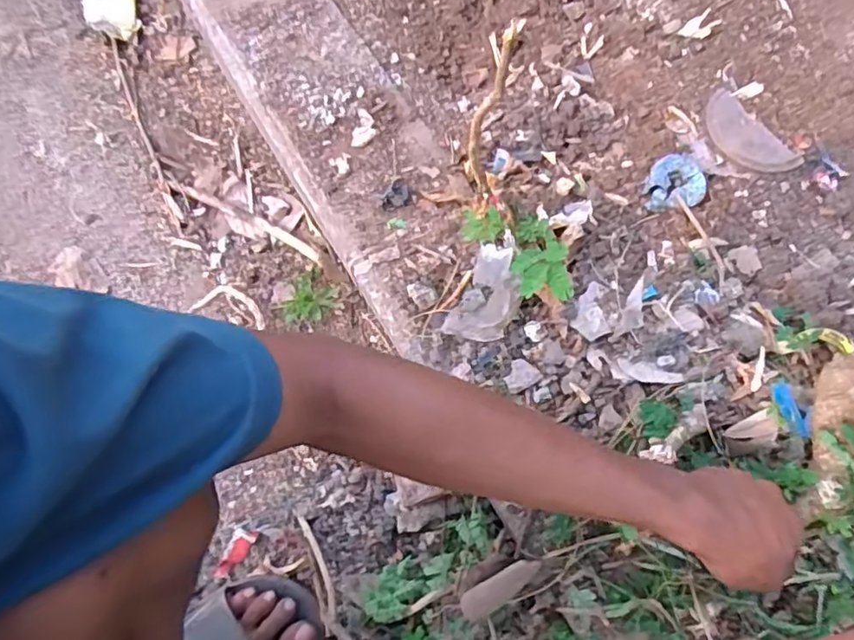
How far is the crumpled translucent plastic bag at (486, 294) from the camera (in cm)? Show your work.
Endpoints: (510, 234), (459, 338)
Real size ≈ 10.6 cm
Size in the image = √((510 − 459)² + (338 − 234)²) = 116 px
Focal length ≈ 610 px
Distance from the camera = focal length × real size / size in the image = 610 × 10.6 / 116 = 55.7 cm
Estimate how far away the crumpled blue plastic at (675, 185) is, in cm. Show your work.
Endpoints: (644, 183), (707, 183)
Real size ≈ 6.2 cm
Size in the image = 707 − 644 = 63 px
Distance from the camera = focal length × real size / size in the image = 610 × 6.2 / 63 = 60.0 cm
